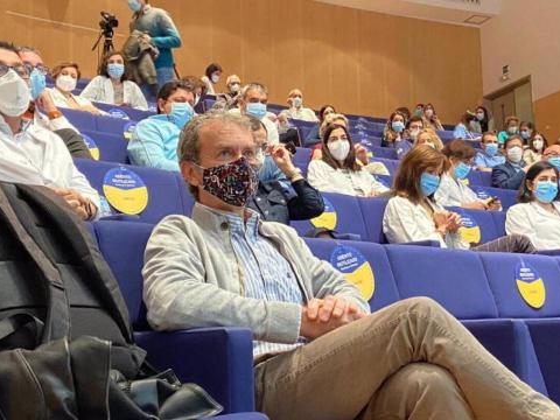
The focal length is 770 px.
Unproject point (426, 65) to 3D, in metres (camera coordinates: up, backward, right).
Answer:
(2.08, -11.01, 2.11)

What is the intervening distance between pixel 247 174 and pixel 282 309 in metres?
0.36

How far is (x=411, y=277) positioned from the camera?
7.15ft

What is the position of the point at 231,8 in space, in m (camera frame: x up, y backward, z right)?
(2.51, -9.60, -0.60)

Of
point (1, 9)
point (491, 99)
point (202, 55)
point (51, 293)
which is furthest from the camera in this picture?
point (491, 99)

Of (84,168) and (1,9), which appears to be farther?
(1,9)

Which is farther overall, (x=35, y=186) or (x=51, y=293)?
(x=35, y=186)

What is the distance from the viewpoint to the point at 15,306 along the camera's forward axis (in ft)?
3.92

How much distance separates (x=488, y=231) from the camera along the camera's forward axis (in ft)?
12.2

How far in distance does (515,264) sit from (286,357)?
55.7 inches

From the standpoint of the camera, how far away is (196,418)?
3.51 ft

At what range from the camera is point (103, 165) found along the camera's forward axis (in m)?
2.49

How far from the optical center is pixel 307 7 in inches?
401

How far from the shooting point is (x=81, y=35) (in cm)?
838

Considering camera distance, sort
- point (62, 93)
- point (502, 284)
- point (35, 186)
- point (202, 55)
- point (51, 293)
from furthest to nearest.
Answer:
1. point (202, 55)
2. point (62, 93)
3. point (502, 284)
4. point (35, 186)
5. point (51, 293)

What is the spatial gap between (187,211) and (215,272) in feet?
3.76

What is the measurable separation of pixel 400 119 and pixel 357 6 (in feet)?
13.1

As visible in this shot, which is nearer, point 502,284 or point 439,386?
point 439,386

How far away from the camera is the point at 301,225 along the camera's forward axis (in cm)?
295

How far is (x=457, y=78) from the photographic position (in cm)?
1123

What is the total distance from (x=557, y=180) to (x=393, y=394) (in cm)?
270

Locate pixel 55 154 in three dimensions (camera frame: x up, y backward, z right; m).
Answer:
(0.15, -2.12, -0.61)

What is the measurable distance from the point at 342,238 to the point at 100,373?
159 centimetres
